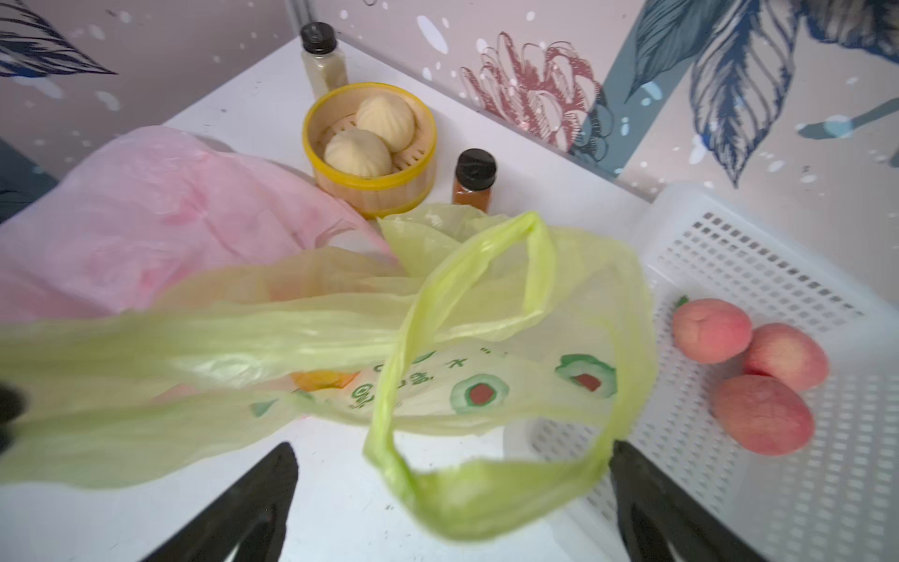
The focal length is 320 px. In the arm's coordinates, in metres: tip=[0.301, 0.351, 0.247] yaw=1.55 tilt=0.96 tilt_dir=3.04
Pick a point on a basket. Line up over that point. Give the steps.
Basket: at (729, 252)
Going straight down, the gripper lands at: (449, 458)
Offset right in the picture: about 0.326 m
Offset up in the picture: about 0.192 m
Picture right, in the arm's axes = (cos(yaw), sin(yaw)) = (cos(1.55), sin(1.55)) = (0.021, 1.000)
Picture up, in the arm's axes = (-sin(yaw), cos(yaw)) = (-1.000, 0.021)
Move = offset right * picture right + offset up * picture up = 0.326 * (0.021, 1.000) + 0.192 * (-1.000, 0.021) = (-0.185, 0.330) m
Goal = tip + move = (0.301, 0.351) + (-0.185, 0.330) = (0.116, 0.681) m
Length of the move = sqrt((-0.185)^2 + 0.330^2) = 0.378 m
Lined up already (within 0.02 m)? 0.378 >= 0.02, so no
